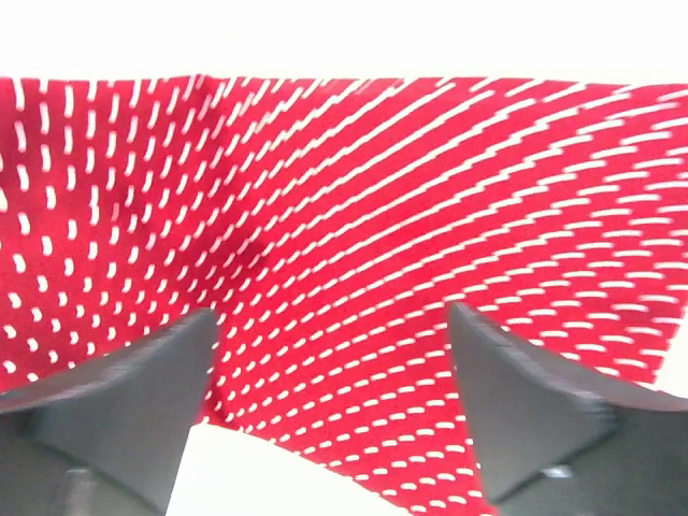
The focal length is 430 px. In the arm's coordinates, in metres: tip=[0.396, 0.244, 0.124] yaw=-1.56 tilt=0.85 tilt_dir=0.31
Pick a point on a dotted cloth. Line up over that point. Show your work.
Dotted cloth: at (344, 183)
Where the gripper would land: (389, 285)
Error right in the image ≈ -0.023 m
Error up in the image ≈ 0.055 m
Image right, in the arm's axes = (cos(yaw), sin(yaw)) = (cos(-1.56), sin(-1.56)) = (0.011, -1.000)
Image up, in the arm's axes = (-sin(yaw), cos(yaw)) = (1.000, 0.011)
Move = error right · image right + error up · image up = -0.023 · (0.011, -1.000) + 0.055 · (1.000, 0.011) = (0.055, 0.024) m
New position = tip + move = (0.396, 0.244) + (0.055, 0.024) = (0.451, 0.268) m
Distance to move = √(0.055² + 0.024²) = 0.060 m
Lined up before the move (within 0.02 m)? 0.060 ≥ 0.02, so no
